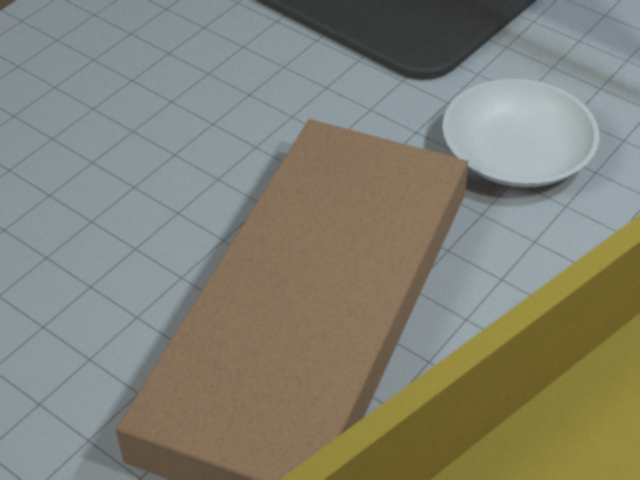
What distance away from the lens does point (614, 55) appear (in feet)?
2.52

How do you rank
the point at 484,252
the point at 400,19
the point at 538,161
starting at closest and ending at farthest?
1. the point at 484,252
2. the point at 538,161
3. the point at 400,19

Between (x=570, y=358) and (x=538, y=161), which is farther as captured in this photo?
(x=538, y=161)

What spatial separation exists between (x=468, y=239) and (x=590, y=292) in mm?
120

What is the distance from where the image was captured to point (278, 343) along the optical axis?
0.57 meters

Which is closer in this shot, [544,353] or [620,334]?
[544,353]

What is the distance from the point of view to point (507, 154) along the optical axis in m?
0.70

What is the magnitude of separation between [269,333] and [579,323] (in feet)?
0.50

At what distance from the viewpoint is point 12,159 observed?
70.8cm

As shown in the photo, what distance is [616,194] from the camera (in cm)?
68.1

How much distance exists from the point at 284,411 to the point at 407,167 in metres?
0.18

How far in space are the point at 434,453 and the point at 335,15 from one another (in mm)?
358

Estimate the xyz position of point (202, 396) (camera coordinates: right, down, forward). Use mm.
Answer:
(-56, 74, 550)

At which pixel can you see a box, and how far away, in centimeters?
(297,311), 58.5 centimeters

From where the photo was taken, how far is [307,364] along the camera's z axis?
56.2cm

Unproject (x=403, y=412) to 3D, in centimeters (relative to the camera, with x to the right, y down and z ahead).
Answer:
(3.5, 7.3, 49.0)

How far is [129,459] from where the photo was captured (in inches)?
21.87

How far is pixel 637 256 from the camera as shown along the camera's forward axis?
56.4cm
